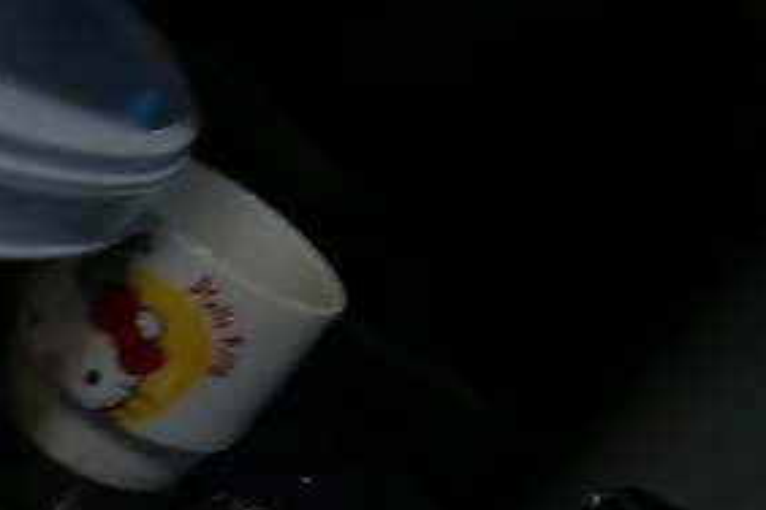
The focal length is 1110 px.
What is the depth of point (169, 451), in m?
0.327
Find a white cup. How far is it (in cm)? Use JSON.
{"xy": [153, 345], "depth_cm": 31.0}
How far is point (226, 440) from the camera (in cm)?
34.4
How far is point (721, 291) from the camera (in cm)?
36.6
